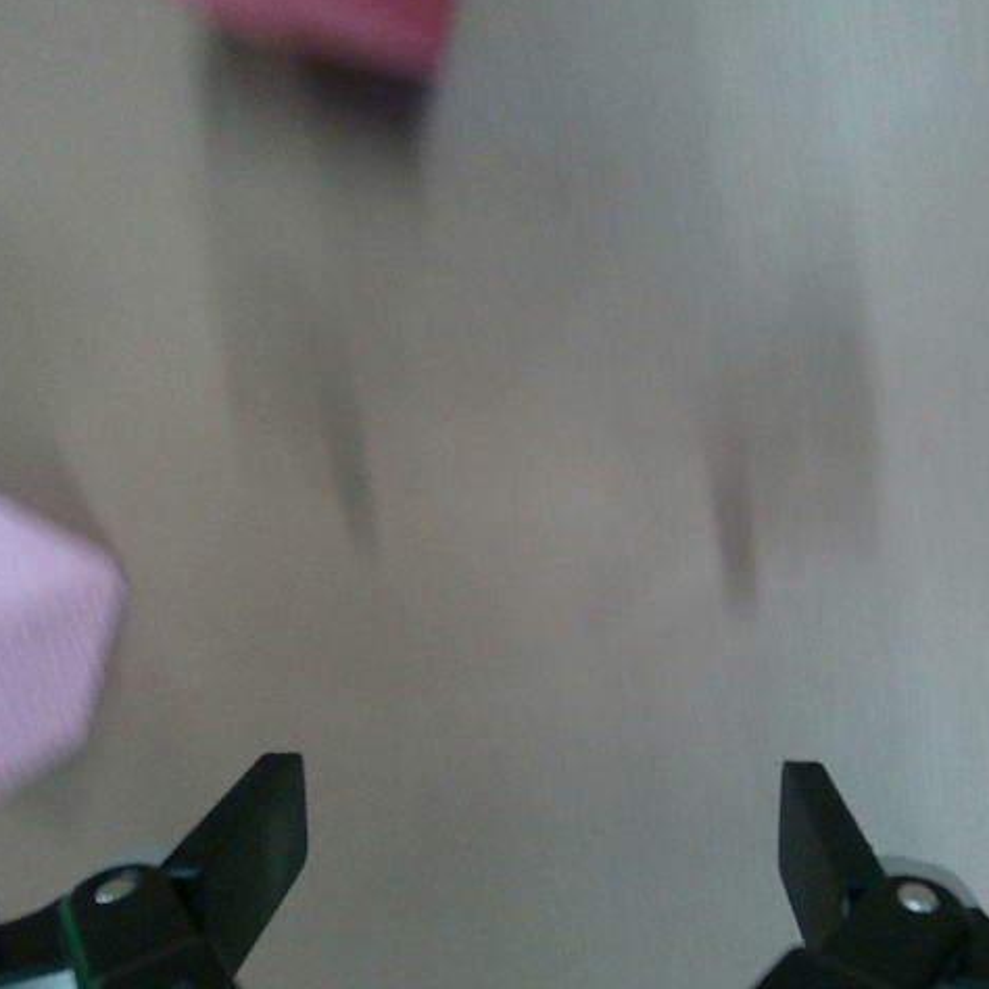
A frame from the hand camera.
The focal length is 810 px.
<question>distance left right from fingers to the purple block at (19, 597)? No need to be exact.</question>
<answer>Best guess: 0.14m to the left.</answer>
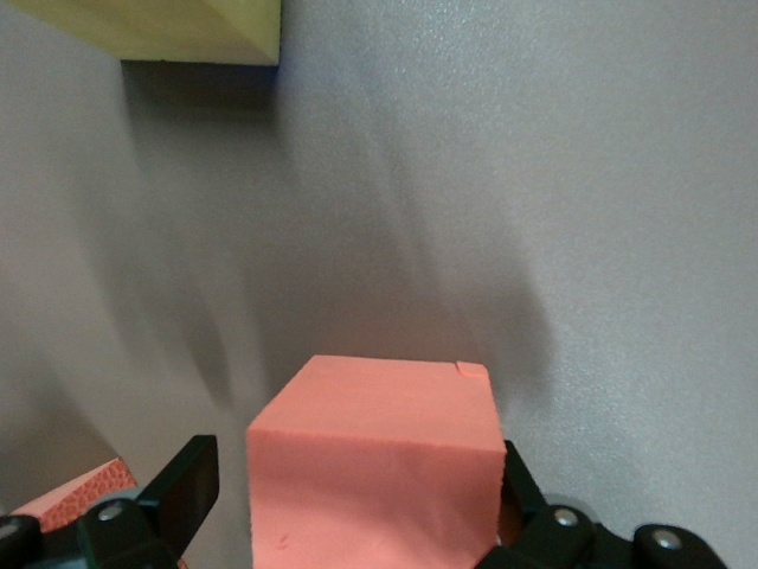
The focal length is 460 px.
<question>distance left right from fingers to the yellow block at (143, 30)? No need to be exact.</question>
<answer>Best guess: 0.06m to the left.</answer>
